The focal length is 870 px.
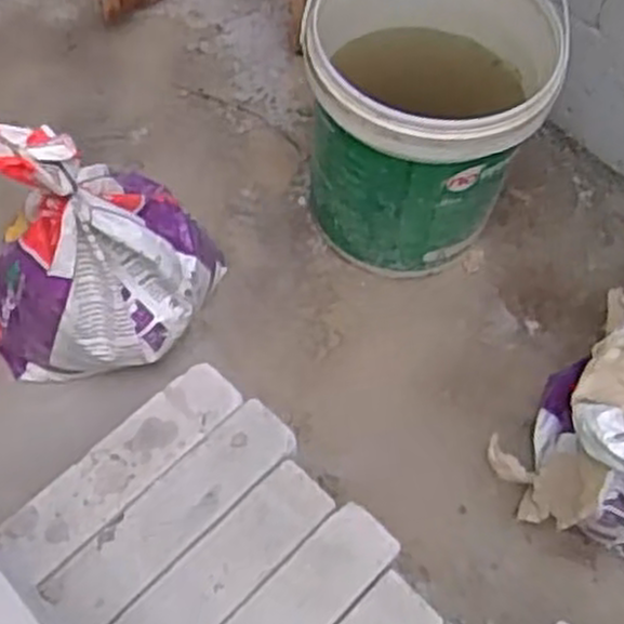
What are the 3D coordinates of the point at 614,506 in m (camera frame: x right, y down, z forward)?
(0.324, 0.207, 0.946)

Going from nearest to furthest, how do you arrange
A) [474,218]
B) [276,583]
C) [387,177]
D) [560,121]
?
[276,583]
[387,177]
[474,218]
[560,121]

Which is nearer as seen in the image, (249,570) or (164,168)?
(249,570)

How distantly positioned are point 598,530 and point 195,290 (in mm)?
555

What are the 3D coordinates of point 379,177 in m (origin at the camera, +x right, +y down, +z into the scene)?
(0.081, -0.163, 1.047)

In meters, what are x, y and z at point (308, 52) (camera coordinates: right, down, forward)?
(-0.004, -0.305, 1.001)

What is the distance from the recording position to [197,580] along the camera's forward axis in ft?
2.812

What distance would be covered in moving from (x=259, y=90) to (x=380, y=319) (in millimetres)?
446

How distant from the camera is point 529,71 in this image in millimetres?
1166

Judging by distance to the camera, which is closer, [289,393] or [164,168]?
[289,393]

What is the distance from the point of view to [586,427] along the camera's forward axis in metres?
0.901

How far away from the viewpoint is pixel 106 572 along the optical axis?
858mm

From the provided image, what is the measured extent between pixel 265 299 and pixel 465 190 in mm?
330

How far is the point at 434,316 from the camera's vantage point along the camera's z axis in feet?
4.033

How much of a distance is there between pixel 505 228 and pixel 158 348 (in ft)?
1.776

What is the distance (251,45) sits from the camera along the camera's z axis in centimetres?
142.2

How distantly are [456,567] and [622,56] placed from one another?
0.689 m

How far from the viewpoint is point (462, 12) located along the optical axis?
44.45 inches

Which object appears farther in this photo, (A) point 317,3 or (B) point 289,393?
(B) point 289,393

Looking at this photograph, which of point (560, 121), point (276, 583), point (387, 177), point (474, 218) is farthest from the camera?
point (560, 121)

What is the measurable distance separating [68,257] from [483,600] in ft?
2.039

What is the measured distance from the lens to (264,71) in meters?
1.404

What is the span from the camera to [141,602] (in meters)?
0.848
